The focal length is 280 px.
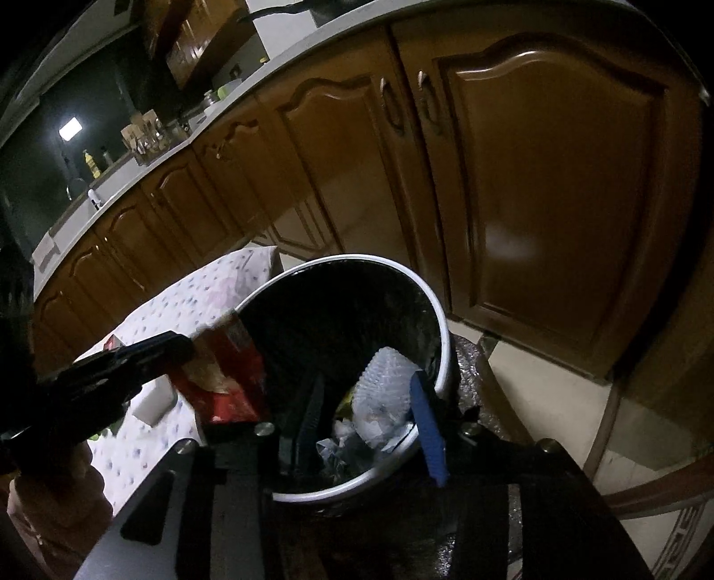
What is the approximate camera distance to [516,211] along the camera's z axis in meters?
0.383

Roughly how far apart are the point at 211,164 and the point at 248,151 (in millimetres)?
496

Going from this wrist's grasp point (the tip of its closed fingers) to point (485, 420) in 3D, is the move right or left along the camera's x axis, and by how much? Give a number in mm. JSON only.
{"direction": "right", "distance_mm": 193}

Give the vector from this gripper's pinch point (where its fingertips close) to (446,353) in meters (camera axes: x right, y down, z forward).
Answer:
(0.045, -0.011, 0.017)

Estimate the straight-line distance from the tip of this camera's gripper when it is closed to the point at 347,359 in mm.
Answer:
185

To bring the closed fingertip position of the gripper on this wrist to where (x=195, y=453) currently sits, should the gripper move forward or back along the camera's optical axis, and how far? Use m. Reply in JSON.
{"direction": "back", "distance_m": 0.065}

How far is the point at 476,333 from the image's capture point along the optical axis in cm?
70.9

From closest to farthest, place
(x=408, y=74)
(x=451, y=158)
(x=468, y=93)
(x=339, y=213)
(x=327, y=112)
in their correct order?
(x=468, y=93), (x=408, y=74), (x=451, y=158), (x=327, y=112), (x=339, y=213)

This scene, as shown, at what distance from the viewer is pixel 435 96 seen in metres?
0.317

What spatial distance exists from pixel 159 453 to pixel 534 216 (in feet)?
1.909

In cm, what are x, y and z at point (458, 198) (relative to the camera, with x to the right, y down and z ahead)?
(17.3, -19.5, 44.8)

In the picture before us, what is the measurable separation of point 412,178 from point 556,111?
0.305 meters

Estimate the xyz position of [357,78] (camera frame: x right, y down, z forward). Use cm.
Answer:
(-0.9, -40.4, 36.2)

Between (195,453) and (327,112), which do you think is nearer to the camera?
(195,453)

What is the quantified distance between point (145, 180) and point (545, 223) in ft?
5.399

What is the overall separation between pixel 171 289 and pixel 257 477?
0.465 meters

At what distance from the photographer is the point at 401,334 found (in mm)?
261

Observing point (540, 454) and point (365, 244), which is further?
point (365, 244)

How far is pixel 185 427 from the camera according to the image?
19.3 cm

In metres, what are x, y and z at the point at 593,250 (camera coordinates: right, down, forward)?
(0.367, -0.090, 0.314)

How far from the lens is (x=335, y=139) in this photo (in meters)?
0.525

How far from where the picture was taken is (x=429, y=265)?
0.642 metres

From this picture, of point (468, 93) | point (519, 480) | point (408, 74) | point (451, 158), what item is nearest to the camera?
point (519, 480)

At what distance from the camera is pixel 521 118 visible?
260 mm

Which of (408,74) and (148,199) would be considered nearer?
(408,74)

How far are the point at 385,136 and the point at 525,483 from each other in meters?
0.532

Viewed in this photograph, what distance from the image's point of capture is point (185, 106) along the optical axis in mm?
1238
